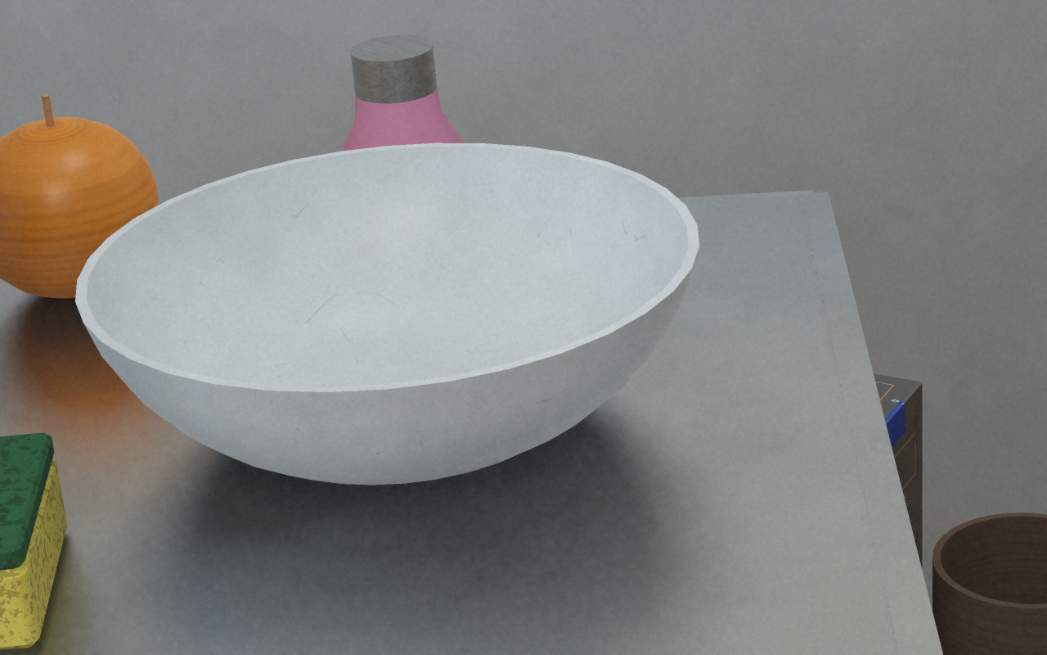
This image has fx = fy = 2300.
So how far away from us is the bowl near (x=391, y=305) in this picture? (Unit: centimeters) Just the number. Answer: 70.2
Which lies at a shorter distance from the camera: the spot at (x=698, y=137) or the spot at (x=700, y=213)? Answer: spot at (x=700, y=213)
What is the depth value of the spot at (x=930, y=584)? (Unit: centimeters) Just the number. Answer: 135.5
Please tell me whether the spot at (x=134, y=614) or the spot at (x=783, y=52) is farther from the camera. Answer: spot at (x=783, y=52)
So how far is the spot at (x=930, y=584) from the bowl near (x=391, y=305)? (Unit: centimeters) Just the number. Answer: 72.8
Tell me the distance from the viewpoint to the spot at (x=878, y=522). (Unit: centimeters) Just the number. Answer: 58.3
